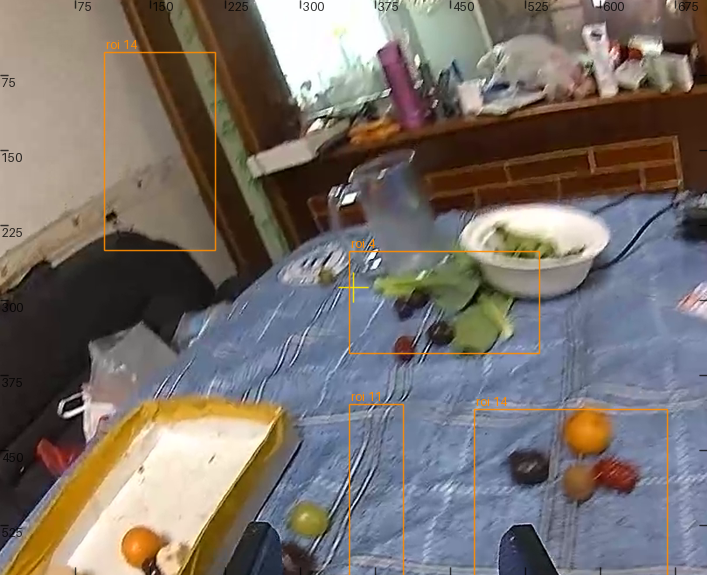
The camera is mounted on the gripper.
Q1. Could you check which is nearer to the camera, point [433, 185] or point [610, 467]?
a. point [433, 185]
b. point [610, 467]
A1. b.

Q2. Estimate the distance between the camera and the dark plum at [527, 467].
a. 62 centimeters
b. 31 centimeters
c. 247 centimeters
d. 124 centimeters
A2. b.

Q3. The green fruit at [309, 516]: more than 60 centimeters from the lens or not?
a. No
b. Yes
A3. a.

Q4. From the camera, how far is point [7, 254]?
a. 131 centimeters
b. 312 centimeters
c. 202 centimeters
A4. a.

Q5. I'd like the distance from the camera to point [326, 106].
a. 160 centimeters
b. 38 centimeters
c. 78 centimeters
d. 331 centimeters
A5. a.

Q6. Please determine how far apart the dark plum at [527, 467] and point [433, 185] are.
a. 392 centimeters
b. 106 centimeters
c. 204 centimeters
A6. b.

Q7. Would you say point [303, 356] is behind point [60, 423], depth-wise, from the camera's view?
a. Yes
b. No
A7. b.

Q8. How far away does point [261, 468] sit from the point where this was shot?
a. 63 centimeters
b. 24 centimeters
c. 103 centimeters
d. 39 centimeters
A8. d.

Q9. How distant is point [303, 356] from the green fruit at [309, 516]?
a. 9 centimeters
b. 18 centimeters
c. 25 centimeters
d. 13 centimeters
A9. c.

